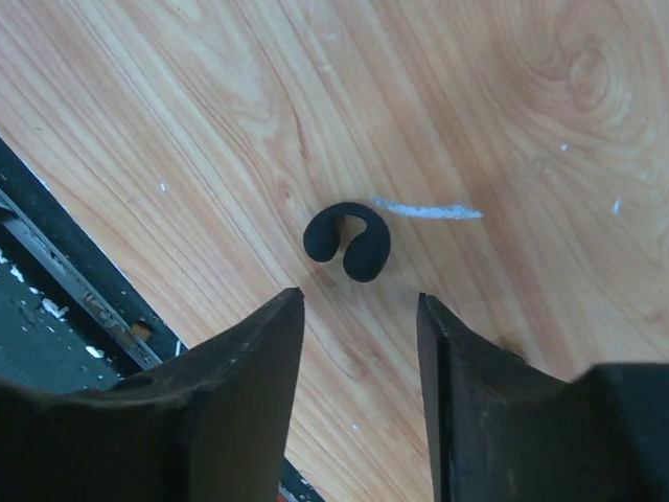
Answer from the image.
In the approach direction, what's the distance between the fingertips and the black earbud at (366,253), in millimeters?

7 millimetres

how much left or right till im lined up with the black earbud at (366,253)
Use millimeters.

right by 3 millimetres

